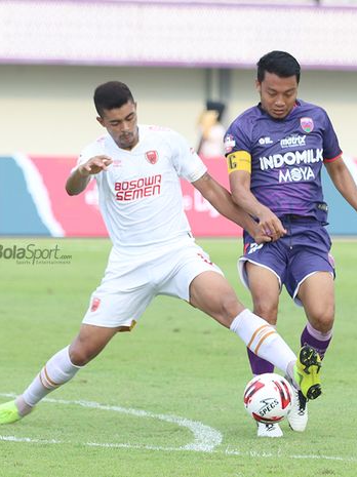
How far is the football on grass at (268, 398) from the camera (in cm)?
1585.9
